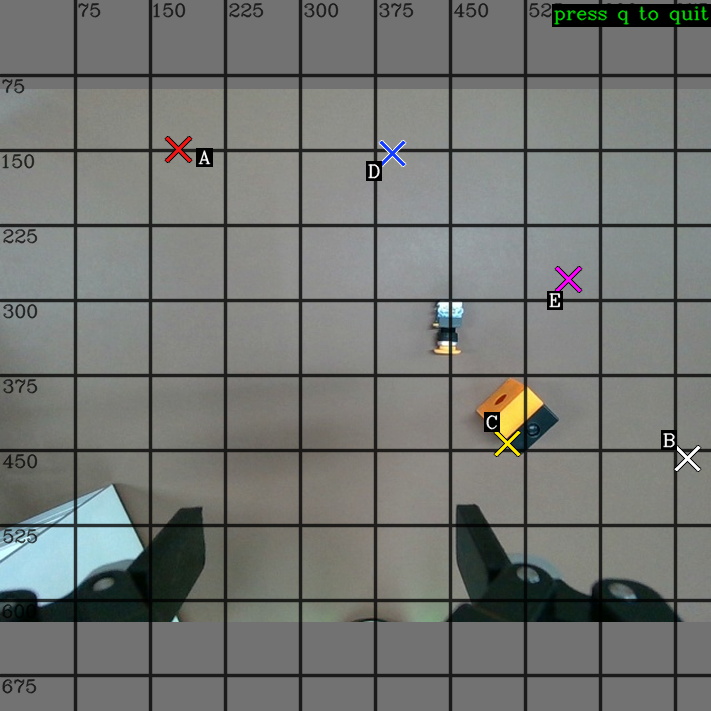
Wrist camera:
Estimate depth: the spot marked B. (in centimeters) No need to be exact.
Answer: 66
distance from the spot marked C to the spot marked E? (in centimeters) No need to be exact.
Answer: 26
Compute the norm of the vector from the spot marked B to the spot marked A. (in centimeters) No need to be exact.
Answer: 89
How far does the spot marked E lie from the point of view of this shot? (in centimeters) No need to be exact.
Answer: 62
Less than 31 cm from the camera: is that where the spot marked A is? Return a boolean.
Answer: false
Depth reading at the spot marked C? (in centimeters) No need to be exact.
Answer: 66
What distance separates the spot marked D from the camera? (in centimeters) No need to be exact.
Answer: 61
